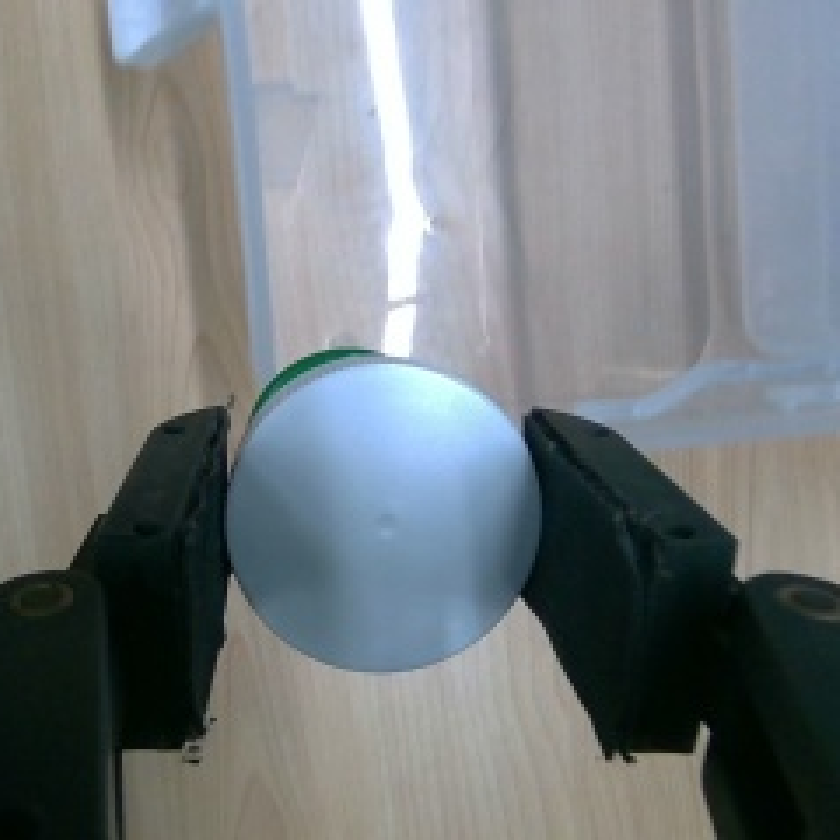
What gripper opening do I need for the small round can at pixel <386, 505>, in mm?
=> 38 millimeters.
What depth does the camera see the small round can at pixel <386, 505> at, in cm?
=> 9.0 centimeters.
